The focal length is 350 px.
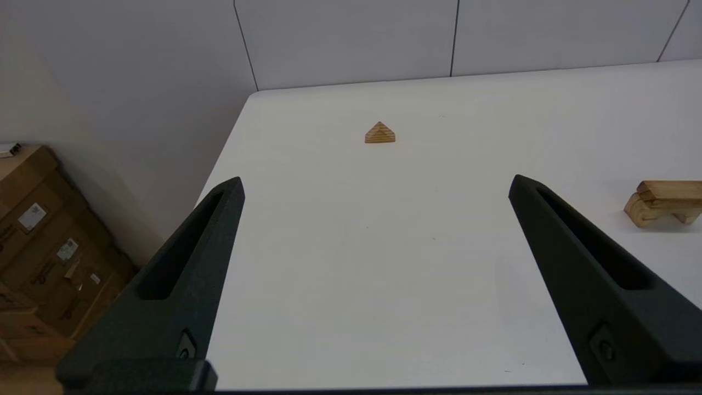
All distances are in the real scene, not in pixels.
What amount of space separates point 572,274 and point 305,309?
30.1 cm

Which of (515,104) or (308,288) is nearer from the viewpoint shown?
(308,288)

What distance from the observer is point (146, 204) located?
0.973m

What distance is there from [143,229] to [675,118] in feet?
4.329

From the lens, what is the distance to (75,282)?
1.004 meters

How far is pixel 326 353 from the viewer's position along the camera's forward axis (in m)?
0.321

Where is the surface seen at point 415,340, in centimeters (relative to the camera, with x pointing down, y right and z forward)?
(12.7, 5.4, 32.5)

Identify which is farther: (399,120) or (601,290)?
(399,120)

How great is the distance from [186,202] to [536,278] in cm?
88.7

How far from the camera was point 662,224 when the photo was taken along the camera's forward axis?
40.3 centimetres

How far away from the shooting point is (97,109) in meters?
0.773

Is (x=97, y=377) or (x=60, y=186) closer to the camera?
(x=97, y=377)

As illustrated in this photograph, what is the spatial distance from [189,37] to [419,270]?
61.3 cm

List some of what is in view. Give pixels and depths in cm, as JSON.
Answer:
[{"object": "rectangular slab", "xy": [669, 191], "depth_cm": 37.5}, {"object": "wedge", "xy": [379, 133], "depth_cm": 55.8}, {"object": "arched block", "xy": [639, 210], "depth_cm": 39.5}]

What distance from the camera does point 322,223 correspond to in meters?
0.440

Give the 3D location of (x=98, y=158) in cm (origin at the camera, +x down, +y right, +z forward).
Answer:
(-11.6, -67.9, 92.3)

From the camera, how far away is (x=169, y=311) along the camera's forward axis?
0.070 m

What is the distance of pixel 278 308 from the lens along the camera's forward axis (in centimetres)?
35.8
